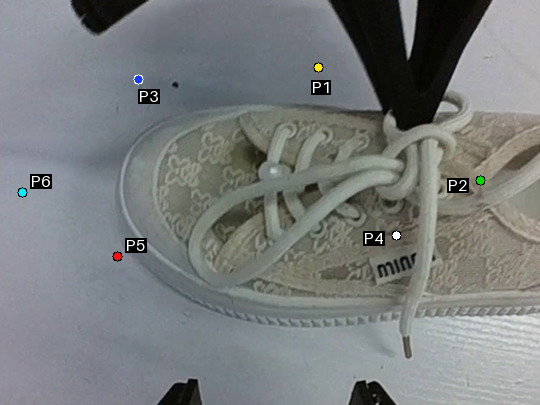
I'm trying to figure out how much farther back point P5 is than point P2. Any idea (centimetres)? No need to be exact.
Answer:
10
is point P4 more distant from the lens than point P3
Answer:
no
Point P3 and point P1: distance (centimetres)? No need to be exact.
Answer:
12
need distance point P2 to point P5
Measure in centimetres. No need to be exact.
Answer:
19
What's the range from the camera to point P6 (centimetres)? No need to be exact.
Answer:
26
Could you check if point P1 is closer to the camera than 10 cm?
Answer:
no
